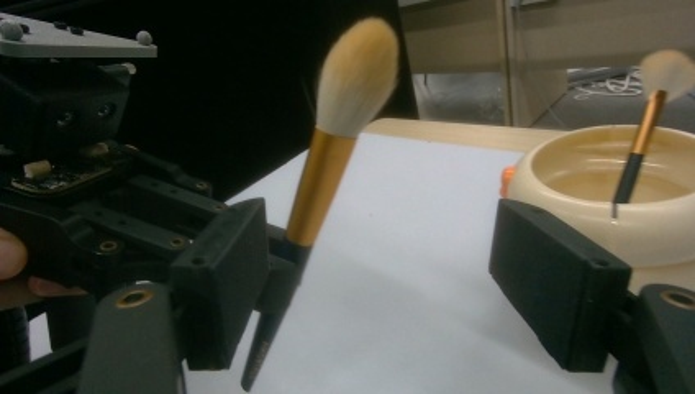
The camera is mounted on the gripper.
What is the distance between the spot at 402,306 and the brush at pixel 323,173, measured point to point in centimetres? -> about 17.9 cm
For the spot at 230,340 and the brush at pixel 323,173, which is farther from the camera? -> the brush at pixel 323,173
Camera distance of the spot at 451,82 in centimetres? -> about 244.3 cm
